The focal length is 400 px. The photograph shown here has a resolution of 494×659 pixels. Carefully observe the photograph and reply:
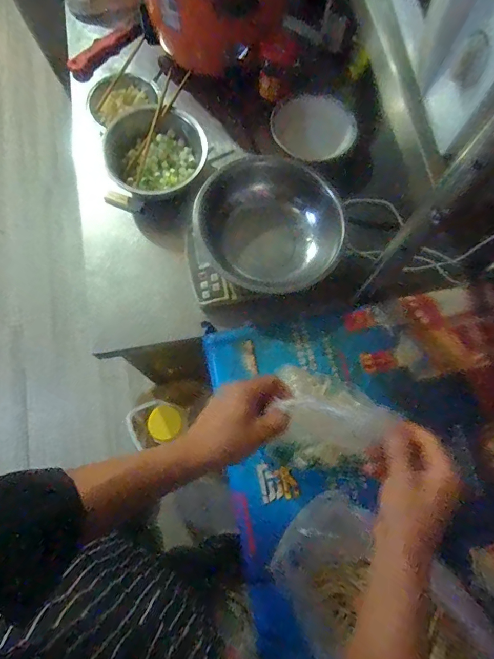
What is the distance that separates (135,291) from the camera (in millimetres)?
711

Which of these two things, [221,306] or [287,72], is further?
[287,72]

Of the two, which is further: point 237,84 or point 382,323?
point 237,84

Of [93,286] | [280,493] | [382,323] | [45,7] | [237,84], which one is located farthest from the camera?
[45,7]

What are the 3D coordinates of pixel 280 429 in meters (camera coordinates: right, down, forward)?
(0.036, 0.108, 0.432)

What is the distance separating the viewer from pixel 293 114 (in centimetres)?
78.6

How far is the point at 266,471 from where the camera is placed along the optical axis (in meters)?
0.568

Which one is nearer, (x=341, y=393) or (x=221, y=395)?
(x=221, y=395)

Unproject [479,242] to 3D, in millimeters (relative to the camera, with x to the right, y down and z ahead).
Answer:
(381, -142, 652)

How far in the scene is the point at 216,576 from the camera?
0.531 metres

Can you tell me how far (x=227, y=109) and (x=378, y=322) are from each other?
0.521m

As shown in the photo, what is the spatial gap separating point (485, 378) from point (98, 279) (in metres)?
0.656

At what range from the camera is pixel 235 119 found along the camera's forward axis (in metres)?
0.799

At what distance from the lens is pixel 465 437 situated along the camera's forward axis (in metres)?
0.580

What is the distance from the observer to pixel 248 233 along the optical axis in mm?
670

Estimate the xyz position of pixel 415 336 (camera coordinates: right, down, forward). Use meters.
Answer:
(0.269, 0.012, 0.635)

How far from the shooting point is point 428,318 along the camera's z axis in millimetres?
642

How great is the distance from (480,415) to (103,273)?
0.653 m

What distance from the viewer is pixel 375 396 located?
0.601 meters

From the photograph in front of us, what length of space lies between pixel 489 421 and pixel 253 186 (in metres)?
0.511

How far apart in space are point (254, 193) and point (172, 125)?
230 mm

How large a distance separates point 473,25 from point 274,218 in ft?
1.202

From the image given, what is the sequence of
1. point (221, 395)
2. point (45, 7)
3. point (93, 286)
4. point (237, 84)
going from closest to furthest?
point (221, 395) < point (93, 286) < point (237, 84) < point (45, 7)
